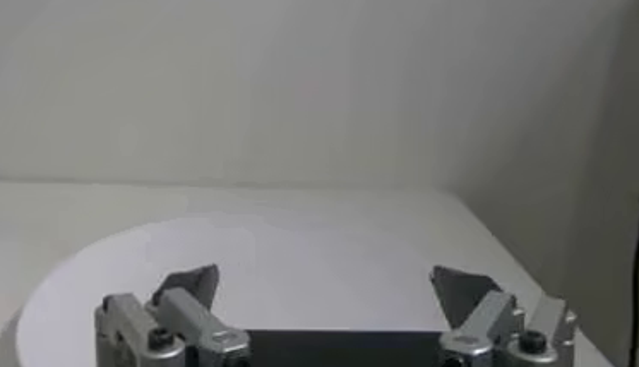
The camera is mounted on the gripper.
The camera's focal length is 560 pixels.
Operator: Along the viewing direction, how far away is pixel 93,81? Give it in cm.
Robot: Pixel 93,81 appears at a camera distance of 66.5 cm.
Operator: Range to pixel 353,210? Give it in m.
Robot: Measured from the camera, pixel 353,210 is 0.672 m away.
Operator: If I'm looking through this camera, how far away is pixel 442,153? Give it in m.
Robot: Pixel 442,153 appears at a camera distance of 0.739 m.
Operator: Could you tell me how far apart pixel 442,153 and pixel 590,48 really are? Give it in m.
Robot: The real-world distance between pixel 442,153 and pixel 590,48 is approximately 0.226 m.
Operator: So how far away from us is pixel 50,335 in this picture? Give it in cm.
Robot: The z-distance from the camera to pixel 50,335 is 37.1 cm.
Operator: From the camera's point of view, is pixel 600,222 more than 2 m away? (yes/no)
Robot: No.
